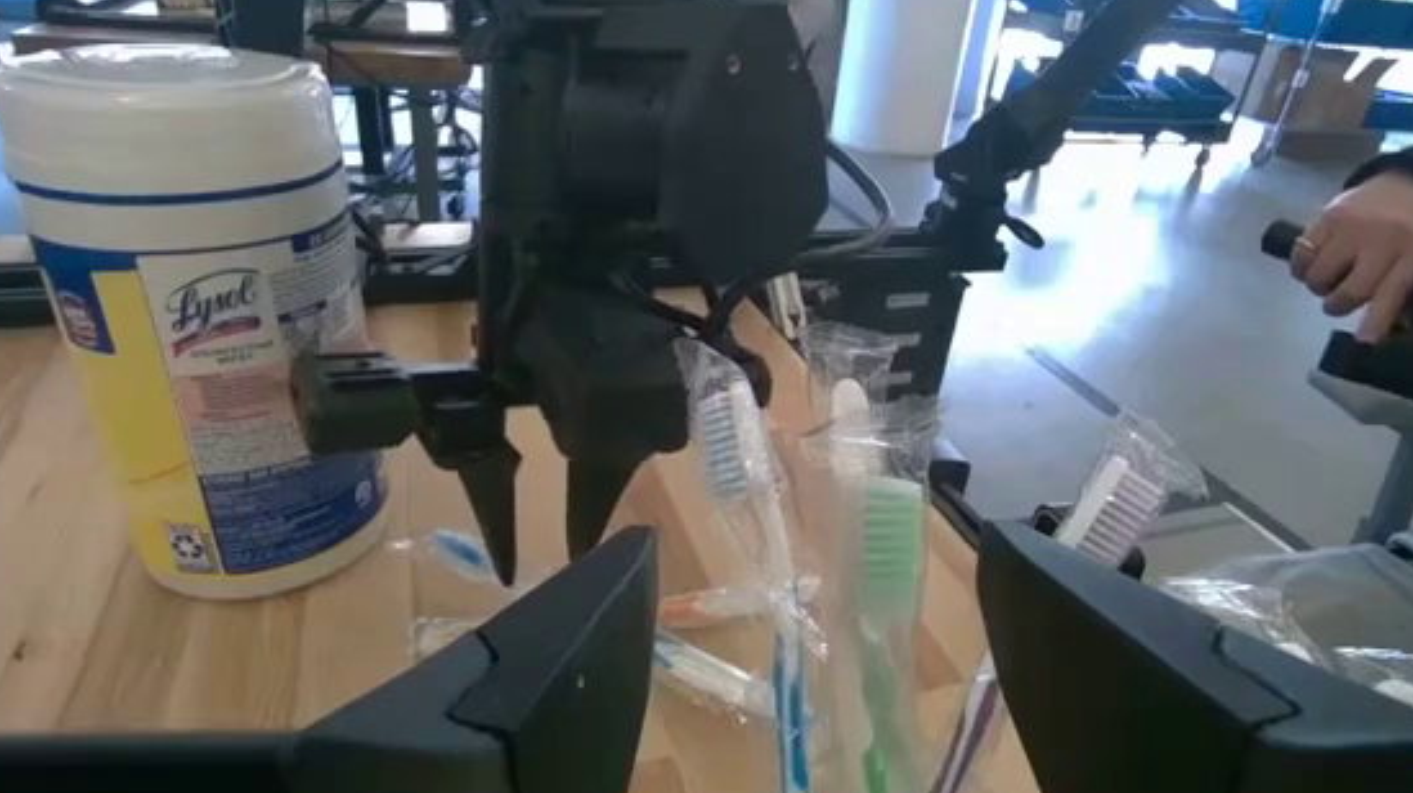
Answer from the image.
- wondering how long the white wipes canister is
No need to be exact. Use a full sentence.
- A ruler laid along the white wipes canister would read about 220 millimeters.
- Tell me the distance between the camera and the white wipes canister. No need to be exact. Use a full sentence.
- In this image, the depth of the white wipes canister is roughly 293 millimeters.
